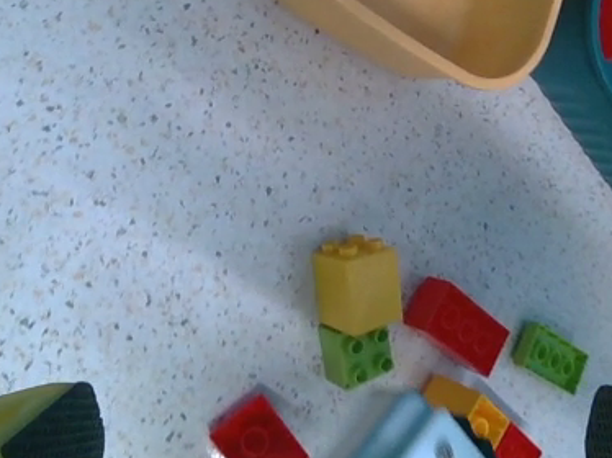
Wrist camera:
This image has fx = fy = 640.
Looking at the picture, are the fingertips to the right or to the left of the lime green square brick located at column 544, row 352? left
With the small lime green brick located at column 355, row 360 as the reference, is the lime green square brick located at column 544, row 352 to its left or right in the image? right
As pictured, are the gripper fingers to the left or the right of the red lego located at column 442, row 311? left
